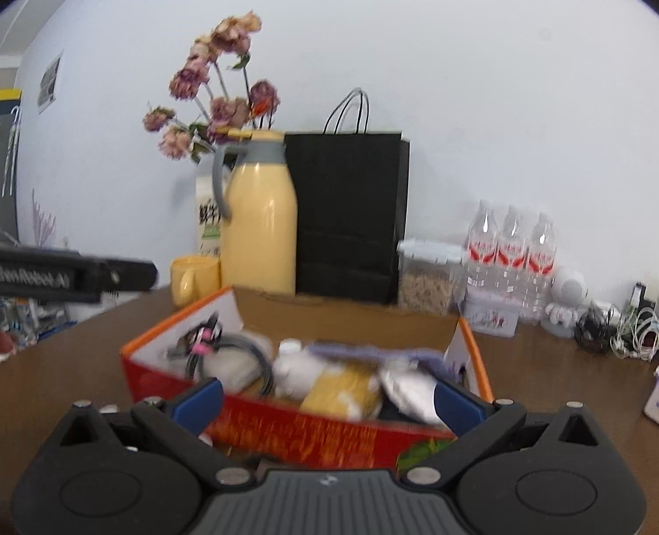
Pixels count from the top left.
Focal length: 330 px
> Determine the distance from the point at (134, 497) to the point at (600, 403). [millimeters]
About 511mm.
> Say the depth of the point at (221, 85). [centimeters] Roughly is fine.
The point at (221, 85) sits about 77cm away.
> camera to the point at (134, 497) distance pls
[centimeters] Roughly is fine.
Around 4cm.
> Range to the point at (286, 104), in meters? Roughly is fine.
It's 0.72m away.
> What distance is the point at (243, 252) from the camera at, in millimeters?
Around 535mm.
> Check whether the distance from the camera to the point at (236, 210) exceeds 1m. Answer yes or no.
No.
